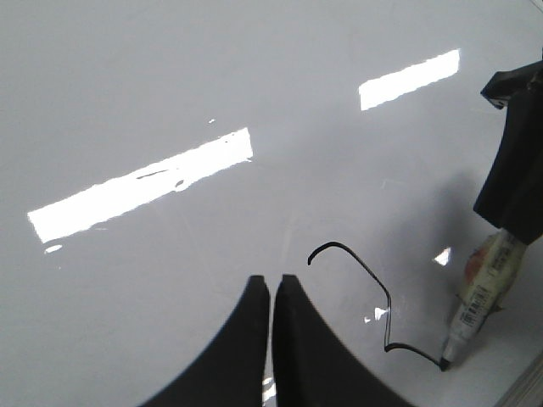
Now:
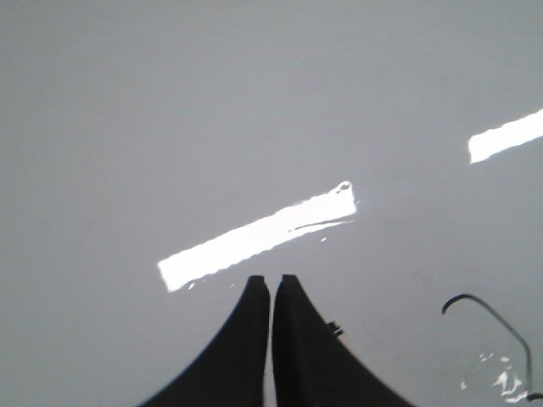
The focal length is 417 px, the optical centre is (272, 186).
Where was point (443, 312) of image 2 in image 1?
[309, 262]
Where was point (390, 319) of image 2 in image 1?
[252, 273]
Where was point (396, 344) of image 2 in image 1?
hidden
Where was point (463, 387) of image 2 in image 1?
hidden
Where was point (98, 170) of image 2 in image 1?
out of view
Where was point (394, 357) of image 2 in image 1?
hidden
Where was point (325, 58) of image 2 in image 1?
out of view
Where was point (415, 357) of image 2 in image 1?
hidden
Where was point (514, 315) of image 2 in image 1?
[379, 262]
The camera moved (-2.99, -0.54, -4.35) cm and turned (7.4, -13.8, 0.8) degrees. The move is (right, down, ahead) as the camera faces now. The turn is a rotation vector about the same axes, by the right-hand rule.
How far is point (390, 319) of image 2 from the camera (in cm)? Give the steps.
Same point in image 1: (252, 273)
Lens distortion: small
Without the rotation = (252, 273) rotated by (-7.4, 13.8, -0.8) degrees = (356, 333)
Disparity in x = 356 - 390 = -34 px
Pixels from centre = 356 - 272 = 84 px
Depth = (focal length * move right - pixels from centre * move ahead) / disparity = (417 * (-2.99) - 84 * (-4.35)) / (-34) = (-1246.83 - (-365.4)) / (-34) = -881.43 / (-34) = 25.9 cm
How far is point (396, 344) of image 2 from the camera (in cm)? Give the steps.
Same point in image 1: hidden, so can't triangulate
Depth by eye: about 25.9 cm
